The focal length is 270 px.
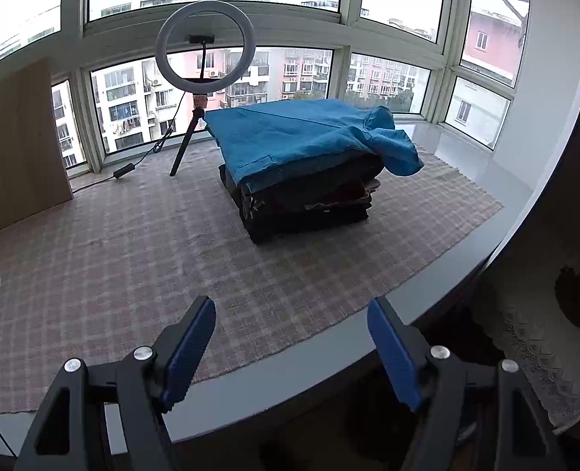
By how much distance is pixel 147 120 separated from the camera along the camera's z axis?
26.82 inches

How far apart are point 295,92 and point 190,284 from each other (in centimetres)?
79.3

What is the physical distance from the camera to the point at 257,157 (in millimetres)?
368

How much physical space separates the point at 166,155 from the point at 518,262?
1010 millimetres

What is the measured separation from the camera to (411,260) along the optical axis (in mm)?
480

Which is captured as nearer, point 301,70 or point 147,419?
point 147,419

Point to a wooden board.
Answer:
(0, 149)

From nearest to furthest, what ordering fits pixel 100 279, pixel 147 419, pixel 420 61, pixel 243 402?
pixel 147 419 → pixel 243 402 → pixel 100 279 → pixel 420 61

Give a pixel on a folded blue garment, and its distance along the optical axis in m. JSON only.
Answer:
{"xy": [298, 136], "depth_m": 0.419}

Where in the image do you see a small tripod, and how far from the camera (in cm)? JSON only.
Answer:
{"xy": [203, 54], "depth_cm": 52.3}

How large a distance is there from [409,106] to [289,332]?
4.541 feet

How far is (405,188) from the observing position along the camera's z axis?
0.677 meters

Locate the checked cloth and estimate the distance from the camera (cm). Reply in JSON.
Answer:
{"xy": [125, 253], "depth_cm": 43.0}

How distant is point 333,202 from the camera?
469 mm

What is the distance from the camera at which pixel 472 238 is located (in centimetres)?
54.6

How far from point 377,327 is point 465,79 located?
1.568m

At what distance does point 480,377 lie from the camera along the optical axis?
0.063 metres

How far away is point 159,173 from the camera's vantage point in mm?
637

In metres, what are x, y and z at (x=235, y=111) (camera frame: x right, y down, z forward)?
(-0.105, -0.237, 0.461)

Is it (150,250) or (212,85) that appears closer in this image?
(150,250)

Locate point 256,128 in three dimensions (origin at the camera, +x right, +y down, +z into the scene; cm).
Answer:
(-5.8, -18.4, 42.7)
